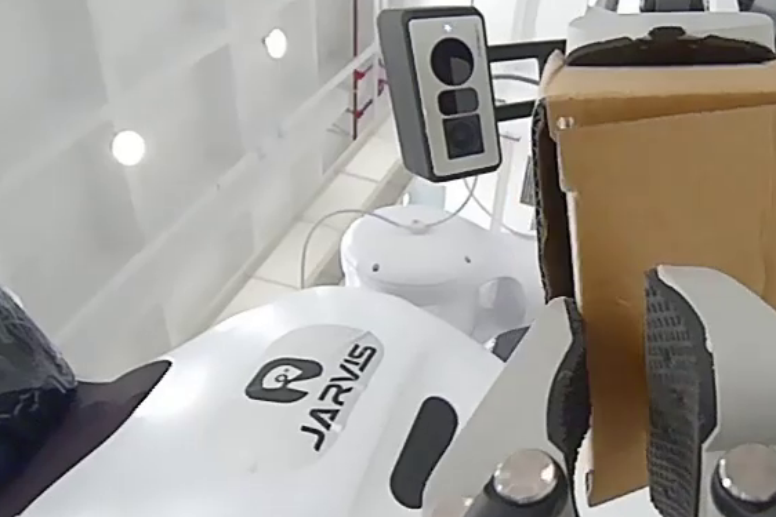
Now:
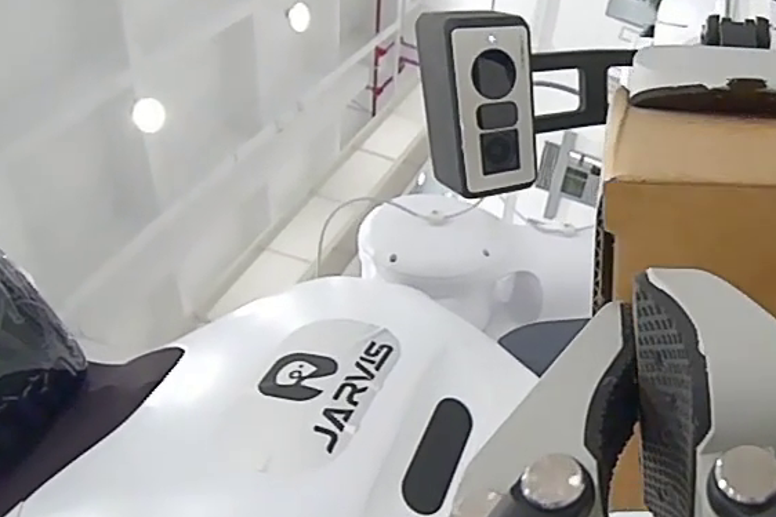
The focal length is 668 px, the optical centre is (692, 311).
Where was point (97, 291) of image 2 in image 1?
[85, 325]
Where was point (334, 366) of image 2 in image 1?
[319, 368]
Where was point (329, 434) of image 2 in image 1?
[316, 434]
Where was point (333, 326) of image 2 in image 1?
[317, 331]
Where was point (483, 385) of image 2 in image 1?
[467, 383]
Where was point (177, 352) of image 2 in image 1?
[164, 364]
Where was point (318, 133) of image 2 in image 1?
[300, 158]
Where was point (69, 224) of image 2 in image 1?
[53, 260]
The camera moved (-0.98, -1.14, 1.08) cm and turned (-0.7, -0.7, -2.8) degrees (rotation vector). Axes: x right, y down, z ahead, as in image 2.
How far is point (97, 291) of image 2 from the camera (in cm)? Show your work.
Same point in image 1: (85, 325)
Lens distortion: too large to triangulate
Depth by eye ~ 411.1 cm
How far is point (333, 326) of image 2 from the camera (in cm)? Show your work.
Same point in image 1: (317, 331)
Lens distortion: small
With the camera's turn undone = (317, 331) rotated by (0.7, 0.7, 2.8) degrees = (327, 305)
Parallax in y = 305 - 326 = -21 px
Pixels from centre = 305 - 311 = -6 px
Depth = (focal length * move down - pixels from centre * move ahead) / parallax = (668 * (-1.14) - (-6) * 1.08) / (-21) = (-761.52 - (-6.48)) / (-21) = -755.04 / (-21) = 36.0 cm
